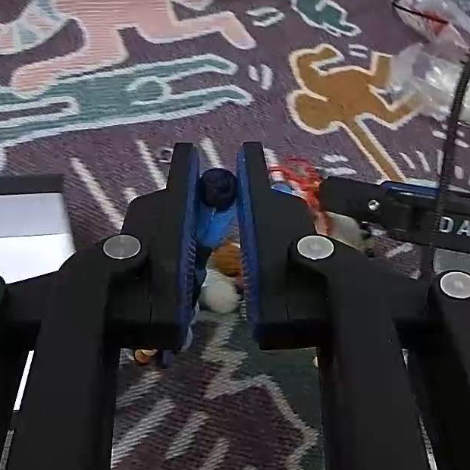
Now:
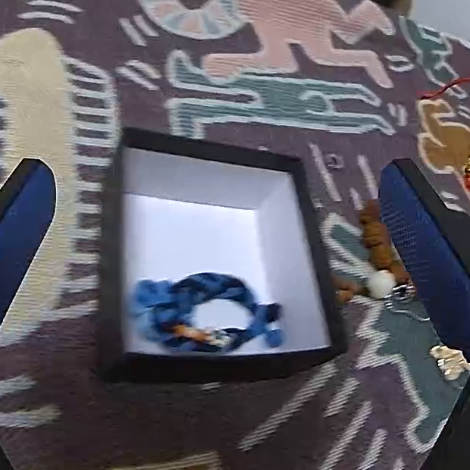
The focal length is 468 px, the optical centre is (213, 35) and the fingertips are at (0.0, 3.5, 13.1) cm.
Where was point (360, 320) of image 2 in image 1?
[205, 340]
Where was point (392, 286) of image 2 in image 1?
[236, 298]
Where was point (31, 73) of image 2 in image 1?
out of view
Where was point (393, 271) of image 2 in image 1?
[238, 279]
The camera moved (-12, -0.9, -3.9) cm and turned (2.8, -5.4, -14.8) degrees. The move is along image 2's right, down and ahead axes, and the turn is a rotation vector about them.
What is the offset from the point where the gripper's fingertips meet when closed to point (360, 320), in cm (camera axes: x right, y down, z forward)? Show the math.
Same point in image 1: (205, 340)
Lens distortion: too large to triangulate
Depth ≈ 24.4 cm
Right of the camera ≈ 9.2 cm
Down from the camera ≈ 17.9 cm
From the fingertips = (right, down, depth) - fingertips = (9.2, 17.9, 24.4) - (0.0, 3.5, 13.1) = (9.2, 14.4, 11.3) cm
Between the fingers? no
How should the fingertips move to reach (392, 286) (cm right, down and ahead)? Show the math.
Same point in image 1: (236, 298)
Lens distortion: too large to triangulate
Depth ≈ 25.4 cm
Right of the camera ≈ 11.5 cm
Down from the camera ≈ 16.2 cm
From the fingertips = (right, down, depth) - fingertips = (11.5, 16.2, 25.4) - (0.0, 3.5, 13.1) = (11.5, 12.7, 12.3) cm
Between the fingers? no
